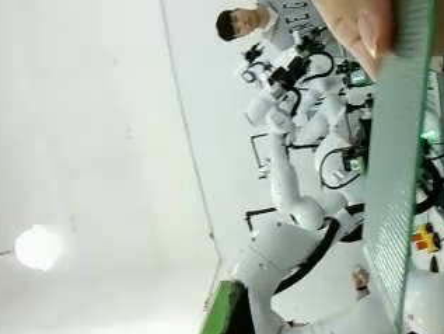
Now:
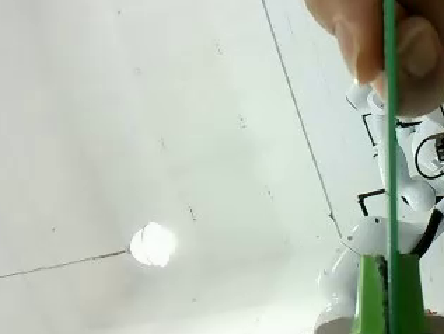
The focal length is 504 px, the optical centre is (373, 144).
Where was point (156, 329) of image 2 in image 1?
out of view
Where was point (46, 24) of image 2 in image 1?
out of view
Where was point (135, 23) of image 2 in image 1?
[38, 20]
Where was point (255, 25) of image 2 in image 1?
[155, 37]
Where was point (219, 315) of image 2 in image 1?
[97, 327]
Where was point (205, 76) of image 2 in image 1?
[100, 83]
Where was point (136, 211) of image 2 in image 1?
[20, 214]
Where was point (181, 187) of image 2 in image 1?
[66, 194]
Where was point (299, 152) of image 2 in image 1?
[185, 168]
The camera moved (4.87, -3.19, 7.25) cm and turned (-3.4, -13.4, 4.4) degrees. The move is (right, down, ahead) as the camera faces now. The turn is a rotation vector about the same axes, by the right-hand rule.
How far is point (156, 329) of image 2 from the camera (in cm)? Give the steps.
Same point in image 1: out of view, so can't triangulate
Depth by eye: about 462.3 cm
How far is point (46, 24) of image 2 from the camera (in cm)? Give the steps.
Same point in image 1: out of view, so can't triangulate
Depth by eye: about 451.0 cm
